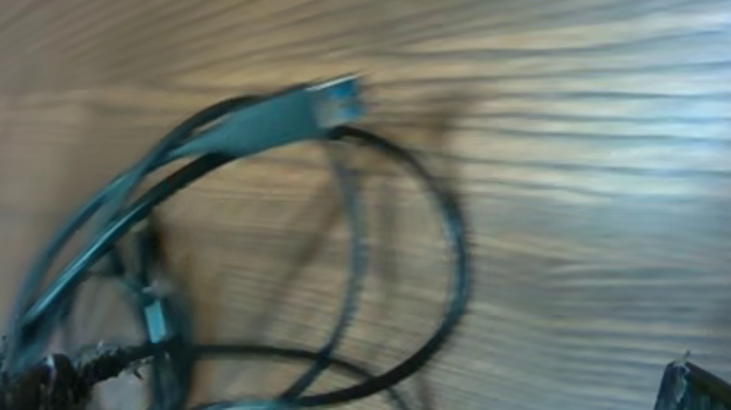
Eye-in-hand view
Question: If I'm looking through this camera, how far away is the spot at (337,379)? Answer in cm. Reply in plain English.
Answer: Looks like 23.6 cm.

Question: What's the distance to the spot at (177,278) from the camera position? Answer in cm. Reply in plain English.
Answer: Roughly 29.3 cm.

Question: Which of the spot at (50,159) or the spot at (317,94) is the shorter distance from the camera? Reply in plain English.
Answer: Pretty sure it's the spot at (317,94).

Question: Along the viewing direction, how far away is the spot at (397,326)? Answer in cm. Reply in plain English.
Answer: It's roughly 21.7 cm from the lens.

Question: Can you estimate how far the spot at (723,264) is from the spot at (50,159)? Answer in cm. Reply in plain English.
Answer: It's about 36.0 cm.

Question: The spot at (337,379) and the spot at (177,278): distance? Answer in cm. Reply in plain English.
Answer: That's roughly 10.6 cm.

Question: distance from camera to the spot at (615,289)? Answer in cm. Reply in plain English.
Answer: Roughly 17.1 cm.

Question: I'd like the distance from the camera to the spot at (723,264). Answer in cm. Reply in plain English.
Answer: 15.3 cm from the camera.

